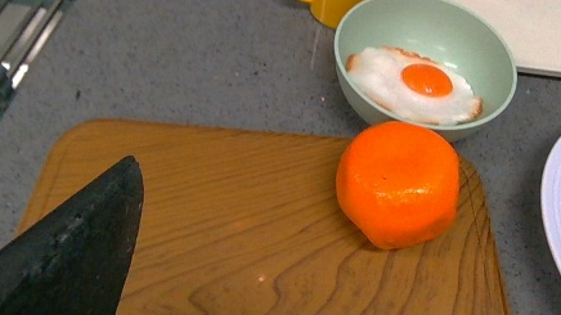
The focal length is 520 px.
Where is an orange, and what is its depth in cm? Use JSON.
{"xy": [398, 172], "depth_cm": 28.9}
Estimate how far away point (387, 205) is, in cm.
28.3
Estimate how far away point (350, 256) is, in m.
0.32
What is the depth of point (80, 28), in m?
0.44
